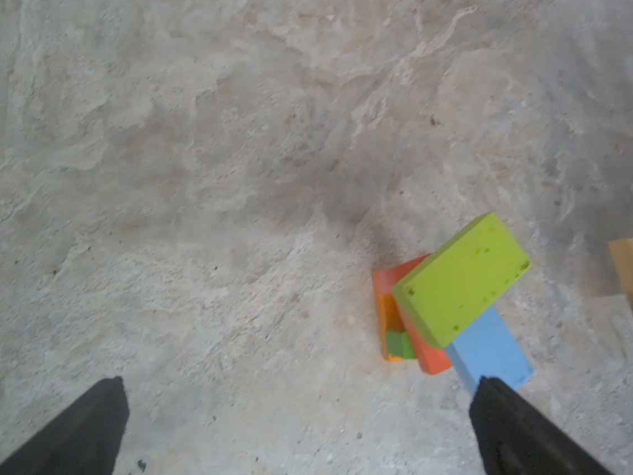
The lime block seen at (x=462, y=282) left of the gripper? (yes/no)
no
Distance from the end of the fingers to the blue block seen at (x=492, y=350), please.
12.8 cm
how far ahead of the gripper tips is the orange block seen at (x=384, y=308) along its axis
13.9 cm
How far does the TCP still need to travel forward to reach the level of the lime block seen at (x=462, y=282)?
7.1 cm
